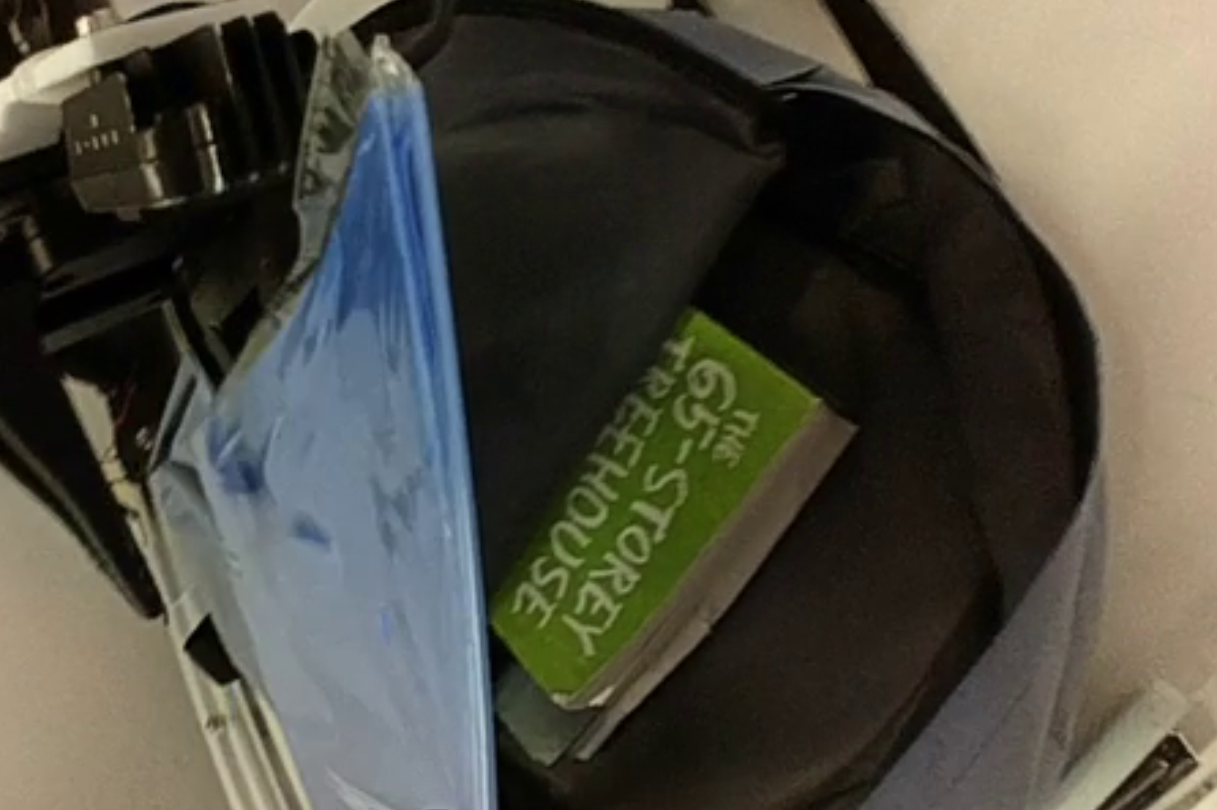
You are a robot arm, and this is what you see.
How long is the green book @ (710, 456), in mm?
about 130 millimeters
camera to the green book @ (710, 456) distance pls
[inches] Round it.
about 12 inches
